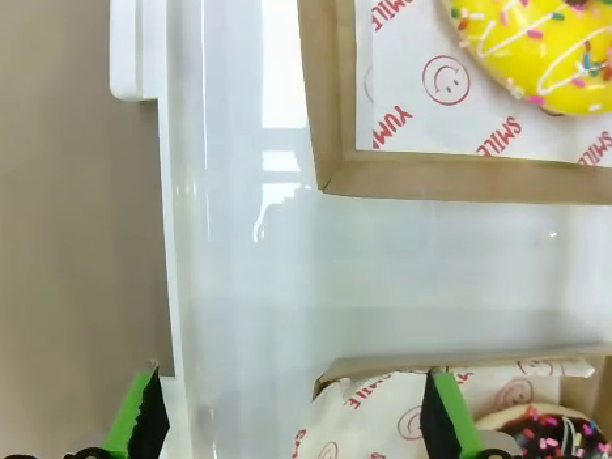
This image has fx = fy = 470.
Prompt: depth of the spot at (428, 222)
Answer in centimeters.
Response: 16.9 centimeters

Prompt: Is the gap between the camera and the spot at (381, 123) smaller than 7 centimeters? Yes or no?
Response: no

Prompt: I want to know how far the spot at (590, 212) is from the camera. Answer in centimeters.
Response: 16.8 centimeters

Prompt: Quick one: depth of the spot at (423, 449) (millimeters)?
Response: 184 millimeters

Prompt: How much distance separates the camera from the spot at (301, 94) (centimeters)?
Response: 16.0 centimeters

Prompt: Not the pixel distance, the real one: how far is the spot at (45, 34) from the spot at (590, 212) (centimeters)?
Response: 23.1 centimeters

